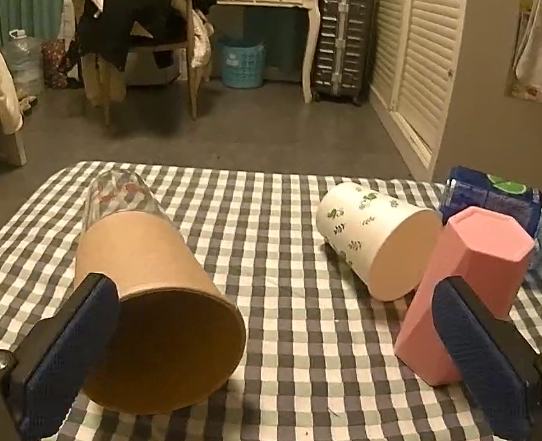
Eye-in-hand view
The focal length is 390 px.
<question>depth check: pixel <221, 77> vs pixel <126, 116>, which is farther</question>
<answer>Pixel <221, 77> is deeper.</answer>
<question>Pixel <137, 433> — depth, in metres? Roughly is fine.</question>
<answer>Depth: 0.2 m.</answer>
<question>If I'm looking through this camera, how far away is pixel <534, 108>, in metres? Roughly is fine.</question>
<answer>About 1.1 m from the camera.</answer>
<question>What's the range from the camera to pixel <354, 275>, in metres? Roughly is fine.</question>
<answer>Close to 0.3 m.</answer>
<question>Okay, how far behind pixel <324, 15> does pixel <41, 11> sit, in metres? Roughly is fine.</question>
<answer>The gap is 0.5 m.</answer>
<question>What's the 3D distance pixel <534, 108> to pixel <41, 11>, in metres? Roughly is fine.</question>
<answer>My estimate is 3.4 m.</answer>
